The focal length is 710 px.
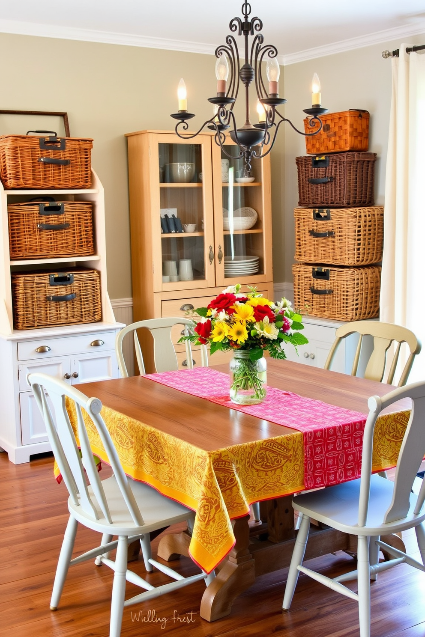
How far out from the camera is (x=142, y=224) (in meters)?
4.61

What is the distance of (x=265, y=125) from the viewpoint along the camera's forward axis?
8.56 ft

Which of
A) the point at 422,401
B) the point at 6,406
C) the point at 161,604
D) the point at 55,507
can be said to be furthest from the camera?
the point at 6,406

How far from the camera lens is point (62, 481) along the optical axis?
352 centimetres

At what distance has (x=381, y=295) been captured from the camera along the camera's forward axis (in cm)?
440

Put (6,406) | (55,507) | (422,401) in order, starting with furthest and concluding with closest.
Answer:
(6,406), (55,507), (422,401)

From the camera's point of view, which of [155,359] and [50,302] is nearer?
[155,359]

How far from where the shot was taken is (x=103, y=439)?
6.74ft

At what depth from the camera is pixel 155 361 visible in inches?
133

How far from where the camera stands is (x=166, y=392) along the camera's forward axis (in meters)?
2.77

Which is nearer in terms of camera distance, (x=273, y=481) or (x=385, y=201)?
(x=273, y=481)

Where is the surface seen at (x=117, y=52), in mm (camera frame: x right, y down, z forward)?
(-618, -1725, 4621)

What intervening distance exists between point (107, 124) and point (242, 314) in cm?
272

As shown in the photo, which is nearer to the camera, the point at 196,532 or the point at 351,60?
the point at 196,532

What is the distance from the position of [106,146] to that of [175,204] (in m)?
0.60

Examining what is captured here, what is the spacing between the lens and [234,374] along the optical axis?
2.53 m

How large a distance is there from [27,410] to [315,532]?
1.97 metres

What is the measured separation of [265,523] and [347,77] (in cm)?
323

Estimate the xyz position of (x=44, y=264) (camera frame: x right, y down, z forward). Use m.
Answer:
(-1.06, -0.34, 4.50)

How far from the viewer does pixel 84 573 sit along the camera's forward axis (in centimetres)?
274

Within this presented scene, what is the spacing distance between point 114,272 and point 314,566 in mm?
2617

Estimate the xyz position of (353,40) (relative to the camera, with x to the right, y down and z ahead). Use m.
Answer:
(0.92, -1.82, 4.65)

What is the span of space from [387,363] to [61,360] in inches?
76.2
